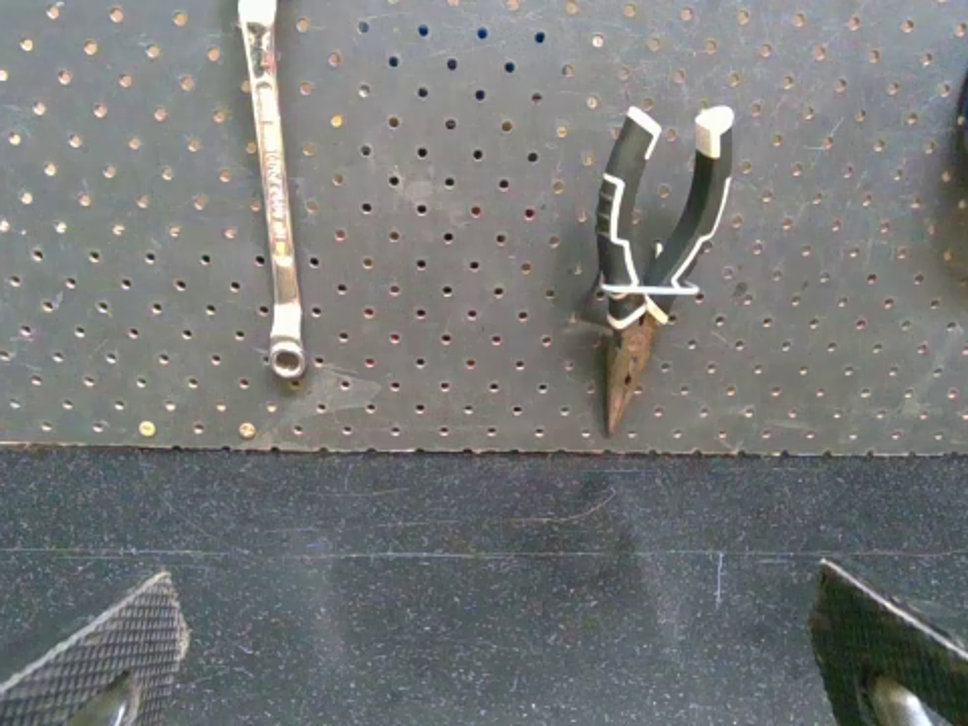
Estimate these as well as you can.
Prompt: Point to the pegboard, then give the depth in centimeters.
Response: x=51, y=222, 30.3 cm

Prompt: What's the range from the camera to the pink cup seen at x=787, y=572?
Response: Not in this picture.

